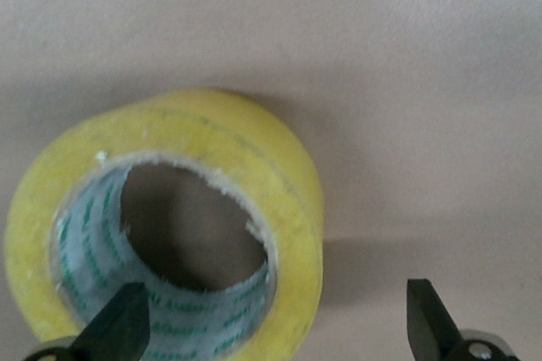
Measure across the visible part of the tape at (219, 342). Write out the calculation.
Real span ≈ 9.8 cm
Opposite edges: (6, 244), (320, 244)
Span in the image = 320 - 6 = 314 px
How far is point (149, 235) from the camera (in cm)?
18.4
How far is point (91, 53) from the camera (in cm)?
16.9
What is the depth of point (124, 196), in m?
0.181
